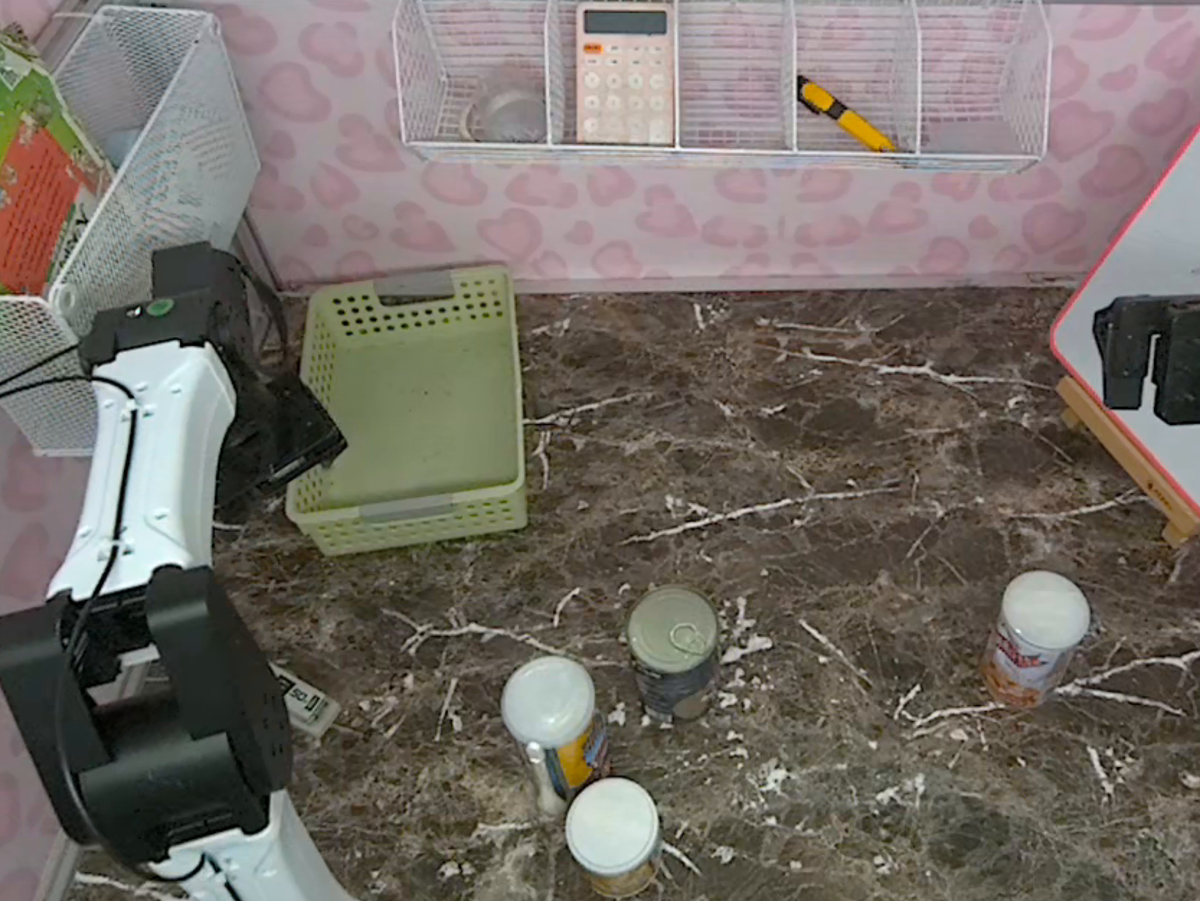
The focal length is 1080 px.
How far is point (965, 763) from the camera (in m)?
0.886
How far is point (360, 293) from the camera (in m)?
1.138
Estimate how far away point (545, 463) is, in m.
1.081
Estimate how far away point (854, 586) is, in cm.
99.1
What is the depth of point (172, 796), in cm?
50.1
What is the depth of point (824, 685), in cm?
93.0
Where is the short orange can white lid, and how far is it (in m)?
(612, 822), 0.787 m
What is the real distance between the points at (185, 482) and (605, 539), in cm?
51.7
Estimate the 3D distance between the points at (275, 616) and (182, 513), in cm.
50.0
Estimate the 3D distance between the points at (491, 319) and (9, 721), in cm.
74.8
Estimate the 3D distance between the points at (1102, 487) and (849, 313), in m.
0.330
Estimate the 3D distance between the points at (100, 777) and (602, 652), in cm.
49.9
